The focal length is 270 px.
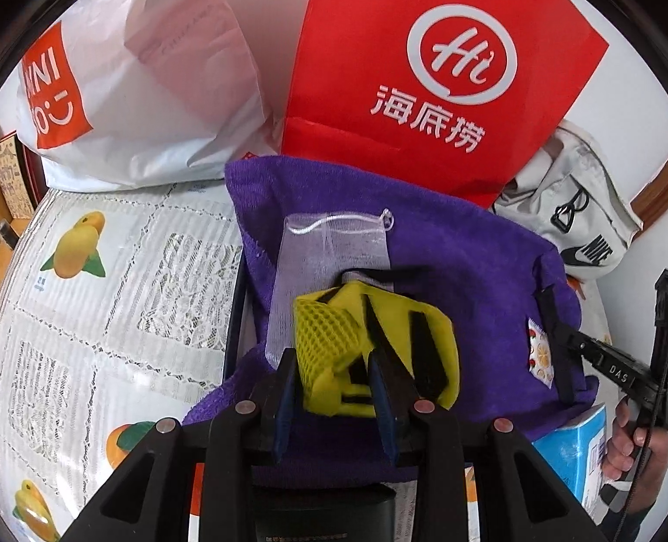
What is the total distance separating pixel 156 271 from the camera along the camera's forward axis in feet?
0.511

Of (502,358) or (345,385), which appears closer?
(345,385)

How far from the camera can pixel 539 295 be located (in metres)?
0.238

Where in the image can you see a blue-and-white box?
(573, 456)

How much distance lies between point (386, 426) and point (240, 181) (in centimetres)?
15.9

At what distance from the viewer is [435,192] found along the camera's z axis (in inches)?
8.51

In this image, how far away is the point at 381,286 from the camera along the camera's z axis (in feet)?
0.573

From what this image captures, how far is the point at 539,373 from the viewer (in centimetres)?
18.8

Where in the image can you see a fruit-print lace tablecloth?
[99, 291]

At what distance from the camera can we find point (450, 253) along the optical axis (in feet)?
0.749

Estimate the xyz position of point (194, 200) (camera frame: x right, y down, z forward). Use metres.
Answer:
(-0.113, -0.059, 0.192)

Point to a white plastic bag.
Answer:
[142, 95]

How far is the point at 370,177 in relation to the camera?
0.660ft

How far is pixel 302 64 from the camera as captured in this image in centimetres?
15.4

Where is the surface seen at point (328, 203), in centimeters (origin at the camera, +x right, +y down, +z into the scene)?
(-0.4, -5.2, 20.2)

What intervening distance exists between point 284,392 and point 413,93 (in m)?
0.208

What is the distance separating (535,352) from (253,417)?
10.16 inches

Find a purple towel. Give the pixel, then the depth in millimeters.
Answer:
(447,269), 219 millimeters

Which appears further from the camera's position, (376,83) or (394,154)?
(394,154)

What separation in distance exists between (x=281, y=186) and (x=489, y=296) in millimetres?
203

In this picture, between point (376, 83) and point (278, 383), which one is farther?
point (376, 83)

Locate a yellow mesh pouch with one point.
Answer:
(330,330)

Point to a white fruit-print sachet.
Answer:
[541,356]
